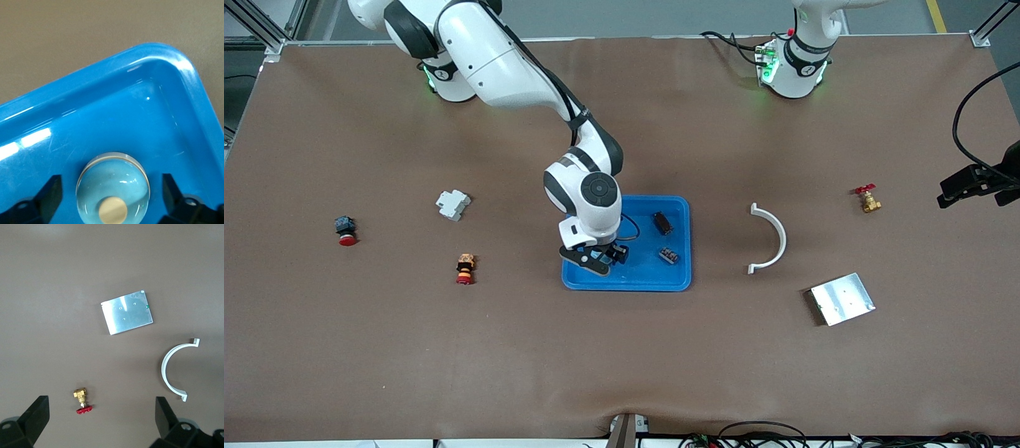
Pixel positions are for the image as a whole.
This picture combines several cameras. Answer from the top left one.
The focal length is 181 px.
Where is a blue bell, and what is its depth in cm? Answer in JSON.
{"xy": [112, 188], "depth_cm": 13.4}
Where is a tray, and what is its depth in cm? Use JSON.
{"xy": [113, 116], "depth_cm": 16.8}
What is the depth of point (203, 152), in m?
0.152
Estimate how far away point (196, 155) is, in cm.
16.1
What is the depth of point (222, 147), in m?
0.142
